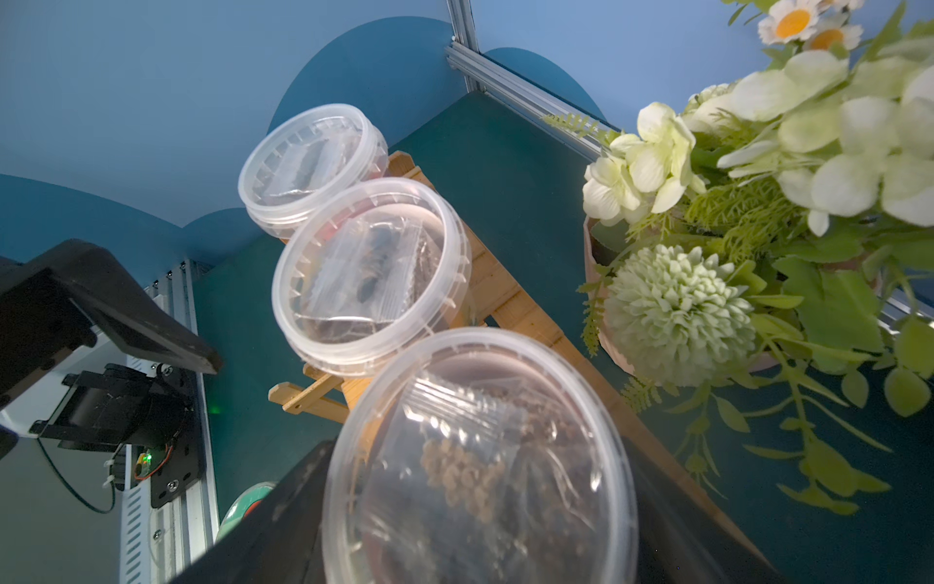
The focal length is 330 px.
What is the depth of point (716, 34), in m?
0.331
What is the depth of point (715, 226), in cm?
16.1
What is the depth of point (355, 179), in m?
0.138
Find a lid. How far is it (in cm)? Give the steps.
Pixel: (371, 278)
Edges: (283, 330), (459, 219)
Size in pixels = √((459 - 283)² + (330 - 219)²) = 208 px
Real size ≈ 6.5 cm
Depth = focal length · real size / size in pixels = 330 · 6.5 / 208 = 10.3 cm
